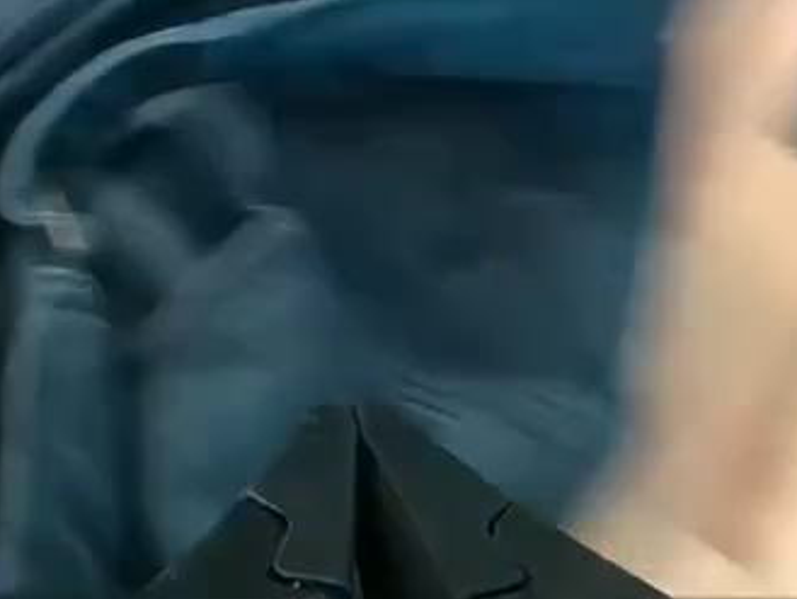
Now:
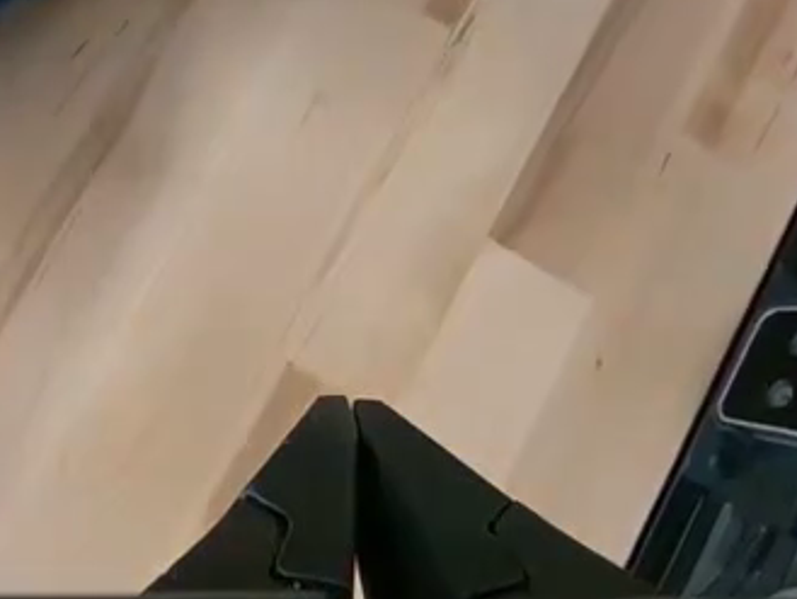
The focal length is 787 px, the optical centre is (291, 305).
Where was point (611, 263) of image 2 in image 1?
out of view
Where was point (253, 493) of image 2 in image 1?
on the gripper
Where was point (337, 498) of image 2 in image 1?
on the gripper
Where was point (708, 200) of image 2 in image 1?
out of view
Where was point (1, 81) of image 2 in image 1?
out of view
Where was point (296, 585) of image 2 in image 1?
on the gripper
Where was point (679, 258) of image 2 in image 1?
out of view
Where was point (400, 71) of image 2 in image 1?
out of view
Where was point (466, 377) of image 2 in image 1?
out of view
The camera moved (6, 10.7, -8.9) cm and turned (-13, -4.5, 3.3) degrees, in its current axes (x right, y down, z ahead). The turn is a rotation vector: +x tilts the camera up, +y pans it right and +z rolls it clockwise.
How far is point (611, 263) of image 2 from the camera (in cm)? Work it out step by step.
Same point in image 1: out of view, so can't triangulate
Depth ~ 27.0 cm
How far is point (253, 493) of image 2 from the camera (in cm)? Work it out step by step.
Same point in image 1: it moves with the camera, so can't triangulate
Depth ~ 7.7 cm
